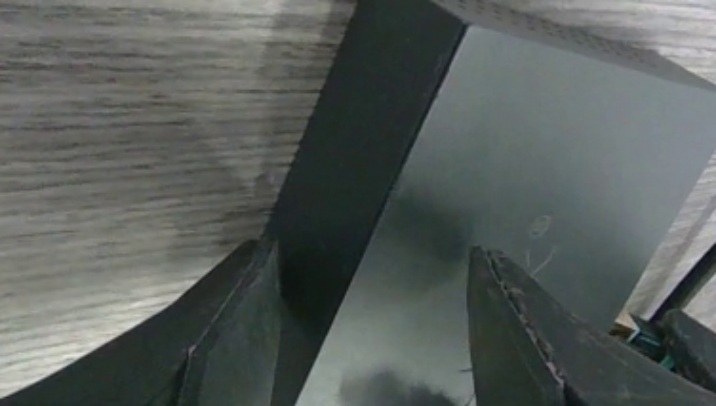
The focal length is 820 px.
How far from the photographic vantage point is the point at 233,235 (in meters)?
0.154

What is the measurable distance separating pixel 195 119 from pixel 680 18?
13.0cm

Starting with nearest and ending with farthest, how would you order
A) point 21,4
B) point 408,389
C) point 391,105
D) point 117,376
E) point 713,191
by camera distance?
1. point 117,376
2. point 21,4
3. point 391,105
4. point 408,389
5. point 713,191

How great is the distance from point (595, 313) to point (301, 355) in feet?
0.270

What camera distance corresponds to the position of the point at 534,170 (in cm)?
15.4

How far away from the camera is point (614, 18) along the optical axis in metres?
0.185

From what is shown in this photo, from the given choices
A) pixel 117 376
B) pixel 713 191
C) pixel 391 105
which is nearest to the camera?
pixel 117 376

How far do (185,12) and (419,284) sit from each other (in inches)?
2.56

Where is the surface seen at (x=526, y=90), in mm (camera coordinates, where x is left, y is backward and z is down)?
(-29, -140, -19)

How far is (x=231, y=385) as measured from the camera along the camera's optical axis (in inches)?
3.94

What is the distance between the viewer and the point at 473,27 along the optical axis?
4.90 inches

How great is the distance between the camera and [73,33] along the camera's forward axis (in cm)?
11.5

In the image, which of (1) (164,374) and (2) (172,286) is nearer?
(1) (164,374)

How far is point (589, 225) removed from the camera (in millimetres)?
176

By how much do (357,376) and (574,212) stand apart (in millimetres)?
55

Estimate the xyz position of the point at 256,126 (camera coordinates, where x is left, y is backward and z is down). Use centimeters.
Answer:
(1.8, -14.3, -1.3)

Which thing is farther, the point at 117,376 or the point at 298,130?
the point at 298,130

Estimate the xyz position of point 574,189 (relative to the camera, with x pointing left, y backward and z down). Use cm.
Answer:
(-4.4, -16.5, -0.3)

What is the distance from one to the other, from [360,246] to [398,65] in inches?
1.22

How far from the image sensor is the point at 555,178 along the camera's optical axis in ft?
0.521

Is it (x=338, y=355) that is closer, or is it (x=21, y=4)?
(x=21, y=4)

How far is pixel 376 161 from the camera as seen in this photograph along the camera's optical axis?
0.450 feet

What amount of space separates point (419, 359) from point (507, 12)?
7.1 centimetres
